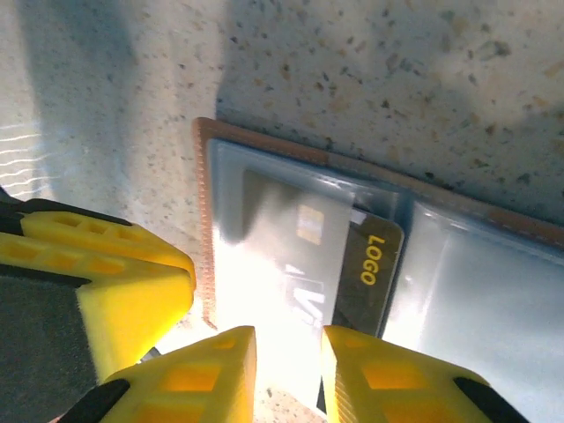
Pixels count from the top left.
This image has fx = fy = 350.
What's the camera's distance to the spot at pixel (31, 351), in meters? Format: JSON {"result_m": 0.094}
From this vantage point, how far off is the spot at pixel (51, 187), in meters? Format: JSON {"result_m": 0.302}
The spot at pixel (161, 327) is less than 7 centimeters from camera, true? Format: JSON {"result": false}
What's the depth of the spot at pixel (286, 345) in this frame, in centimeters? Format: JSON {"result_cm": 13.1}
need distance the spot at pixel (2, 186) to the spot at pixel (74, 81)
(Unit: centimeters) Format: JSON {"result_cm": 35.3}
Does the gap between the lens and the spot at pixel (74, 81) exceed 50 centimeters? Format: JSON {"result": false}
